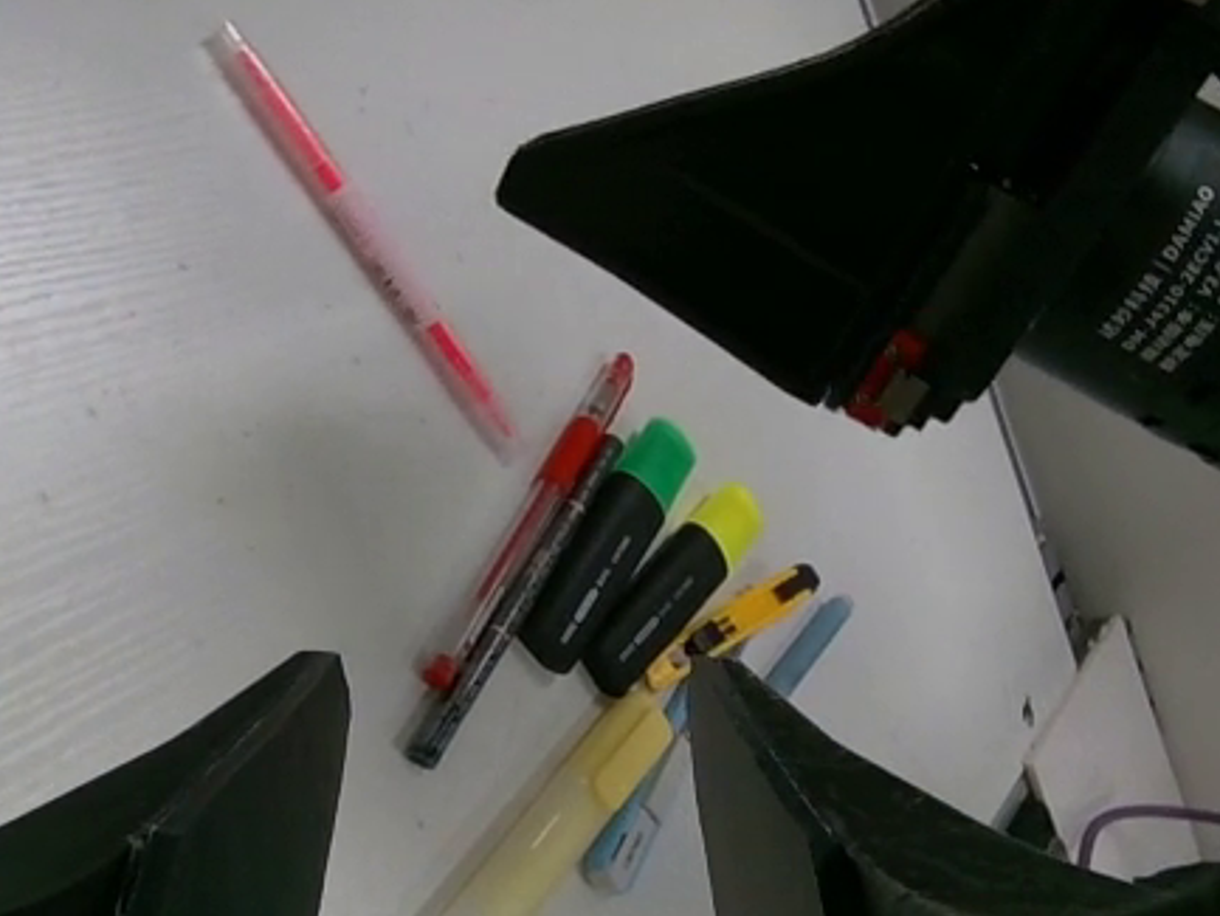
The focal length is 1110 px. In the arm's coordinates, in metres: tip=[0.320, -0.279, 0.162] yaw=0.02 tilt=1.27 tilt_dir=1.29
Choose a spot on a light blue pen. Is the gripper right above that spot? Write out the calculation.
Light blue pen: pixel (615, 861)
Where the gripper would land: (84, 749)
Error right in the picture ≈ 0.178 m
Error up in the picture ≈ -0.027 m
Picture right, in the arm's axes = (cos(yaw), sin(yaw)) = (cos(0.02), sin(0.02)) = (1.000, 0.020)
Picture up, in the arm's axes = (-sin(yaw), cos(yaw)) = (-0.020, 1.000)
Move = error right × picture right + error up × picture up = 0.178 × (1.000, 0.020) + (-0.027) × (-0.020, 1.000) = (0.179, -0.023) m
Goal = tip + move = (0.320, -0.279) + (0.179, -0.023) = (0.499, -0.302) m
Length of the move = √(0.179² + (-0.023)²) = 0.180 m
Lined up (within 0.02 m)? 0.180 ≥ 0.02, so no
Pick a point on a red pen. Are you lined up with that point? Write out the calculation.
Red pen: pixel (564, 460)
Where the gripper would land: (84, 749)
Error right in the picture ≈ 0.148 m
Error up in the picture ≈ 0.104 m
Picture right, in the arm's axes = (cos(yaw), sin(yaw)) = (cos(0.02), sin(0.02)) = (1.000, 0.020)
Picture up, in the arm's axes = (-sin(yaw), cos(yaw)) = (-0.020, 1.000)
Move = error right × picture right + error up × picture up = 0.148 × (1.000, 0.020) + 0.104 × (-0.020, 1.000) = (0.146, 0.107) m
Goal = tip + move = (0.320, -0.279) + (0.146, 0.107) = (0.466, -0.172) m
Length of the move = √(0.146² + 0.107²) = 0.181 m
Lined up (within 0.02 m)? 0.181 ≥ 0.02, so no
